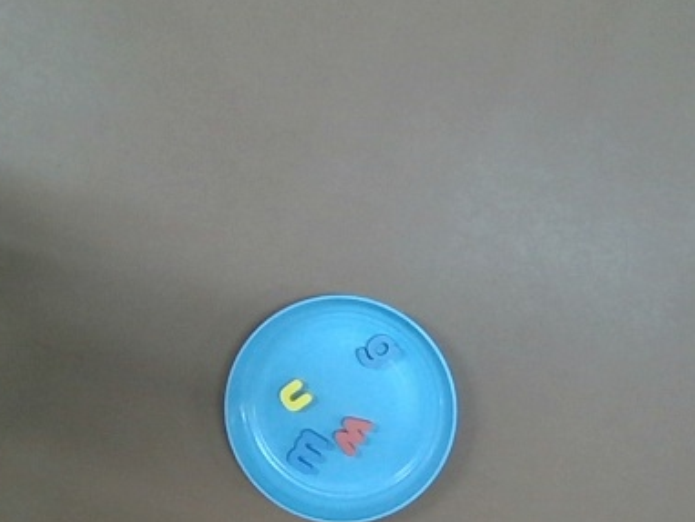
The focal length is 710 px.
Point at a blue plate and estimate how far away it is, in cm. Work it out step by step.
Location: (342, 402)
Edges: (225, 409), (456, 409)
Size in pixels = 456 - 225 = 231 px
Real size ≈ 19.8 cm
Distance = focal length × real size / size in pixels = 710 × 19.8 / 231 = 60.9 cm
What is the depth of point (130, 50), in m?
0.600
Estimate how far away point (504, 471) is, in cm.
62.3
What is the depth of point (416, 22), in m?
0.586
